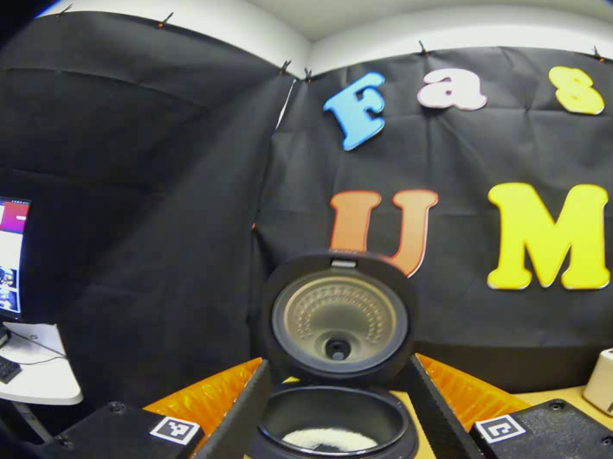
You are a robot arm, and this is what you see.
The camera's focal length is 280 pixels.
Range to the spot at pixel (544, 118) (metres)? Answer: about 0.489 m
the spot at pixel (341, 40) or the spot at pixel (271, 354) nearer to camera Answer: the spot at pixel (271, 354)
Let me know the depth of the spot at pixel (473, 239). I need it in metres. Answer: about 0.583 m
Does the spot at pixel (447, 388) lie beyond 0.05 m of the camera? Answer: yes
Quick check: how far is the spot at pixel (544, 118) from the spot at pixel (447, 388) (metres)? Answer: about 0.838 m
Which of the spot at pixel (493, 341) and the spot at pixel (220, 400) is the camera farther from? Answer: the spot at pixel (493, 341)
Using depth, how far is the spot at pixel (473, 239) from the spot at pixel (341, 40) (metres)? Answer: about 1.821 m
